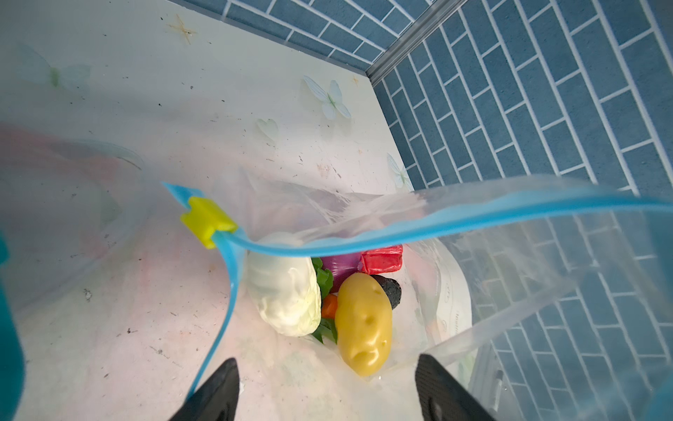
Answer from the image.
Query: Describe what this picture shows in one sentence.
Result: A gripper's dark fingertips are near an open clear plastic bag with a blue rim and a yellow slider, holding several colourful food-like items on a pale surface beside blue brick-patterned walls.
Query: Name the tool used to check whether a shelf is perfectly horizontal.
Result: A spirit level
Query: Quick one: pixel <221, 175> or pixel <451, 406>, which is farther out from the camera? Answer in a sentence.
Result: Looking at pixel <451, 406> and pixel <221, 175>, the one further back is pixel <221, 175>.
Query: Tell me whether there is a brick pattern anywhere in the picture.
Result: Yes, there is.
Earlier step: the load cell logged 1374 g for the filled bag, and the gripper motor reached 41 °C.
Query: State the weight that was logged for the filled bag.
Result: 1374 g
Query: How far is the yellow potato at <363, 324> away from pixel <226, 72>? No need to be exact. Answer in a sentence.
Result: The yellow potato at <363, 324> and pixel <226, 72> sit about 33 centimetres from each other.
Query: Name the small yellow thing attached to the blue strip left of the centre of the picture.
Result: A zipper slider on a bag
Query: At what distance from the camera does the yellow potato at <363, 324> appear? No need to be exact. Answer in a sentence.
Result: The yellow potato at <363, 324> lies at roughly 21 centimetres from the camera.
